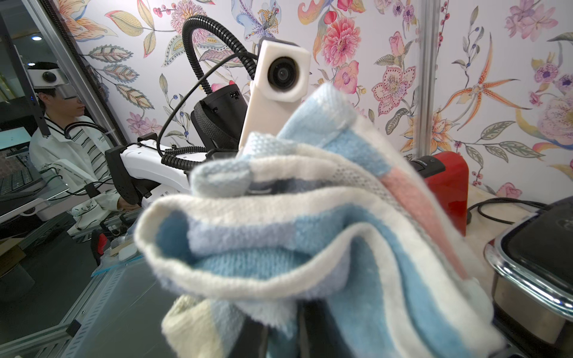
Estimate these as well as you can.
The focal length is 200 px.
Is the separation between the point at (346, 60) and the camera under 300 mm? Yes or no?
No.
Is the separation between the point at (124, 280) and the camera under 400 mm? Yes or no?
No.
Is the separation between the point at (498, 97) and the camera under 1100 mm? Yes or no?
Yes.
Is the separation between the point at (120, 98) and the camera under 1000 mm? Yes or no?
Yes.
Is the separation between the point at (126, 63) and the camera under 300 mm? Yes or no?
No.
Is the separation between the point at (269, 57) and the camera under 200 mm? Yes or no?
Yes.
